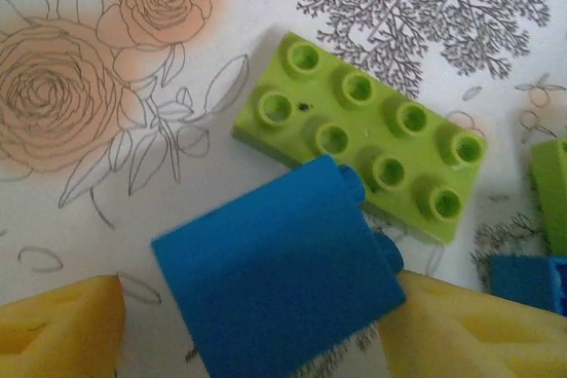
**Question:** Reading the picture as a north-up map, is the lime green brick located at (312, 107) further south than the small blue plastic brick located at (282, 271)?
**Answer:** no

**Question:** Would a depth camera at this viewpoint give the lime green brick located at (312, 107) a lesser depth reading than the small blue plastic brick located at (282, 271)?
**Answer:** no

